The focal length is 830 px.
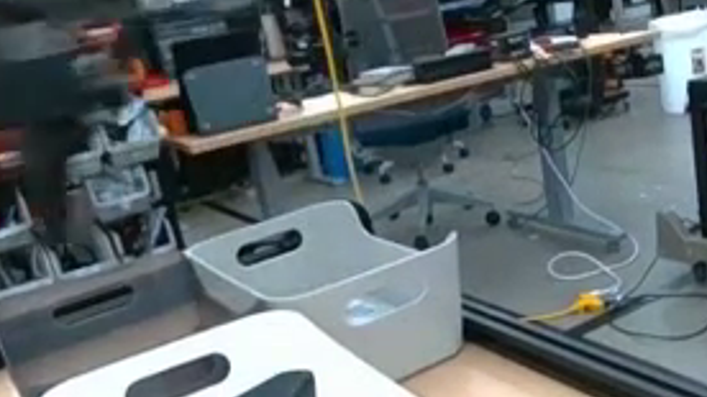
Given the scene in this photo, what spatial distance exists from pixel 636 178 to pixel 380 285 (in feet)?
10.667

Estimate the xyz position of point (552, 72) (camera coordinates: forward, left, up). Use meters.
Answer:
(2.985, -0.729, 0.457)

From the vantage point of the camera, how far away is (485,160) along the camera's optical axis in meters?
4.057

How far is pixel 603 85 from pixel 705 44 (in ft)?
1.923

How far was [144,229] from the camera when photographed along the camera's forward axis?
2307mm

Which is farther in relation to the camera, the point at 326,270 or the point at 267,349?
the point at 326,270

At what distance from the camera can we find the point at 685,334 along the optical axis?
2163 mm

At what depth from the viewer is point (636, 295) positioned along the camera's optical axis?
2.450 metres

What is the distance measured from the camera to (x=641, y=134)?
3.997 metres

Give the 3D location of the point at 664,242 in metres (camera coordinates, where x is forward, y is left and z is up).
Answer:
(2.612, -1.026, -0.141)

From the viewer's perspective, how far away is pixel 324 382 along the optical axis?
0.388 m

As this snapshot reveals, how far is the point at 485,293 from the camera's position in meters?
2.722

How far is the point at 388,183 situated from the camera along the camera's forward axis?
12.399 feet

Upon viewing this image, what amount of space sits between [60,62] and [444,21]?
3.003 meters

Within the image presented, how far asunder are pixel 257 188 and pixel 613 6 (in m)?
2.445

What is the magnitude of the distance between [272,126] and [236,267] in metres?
1.708

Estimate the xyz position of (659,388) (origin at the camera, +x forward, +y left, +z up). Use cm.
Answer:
(44.2, -17.3, -10.7)

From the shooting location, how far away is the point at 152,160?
234.7cm

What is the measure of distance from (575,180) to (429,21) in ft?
3.470
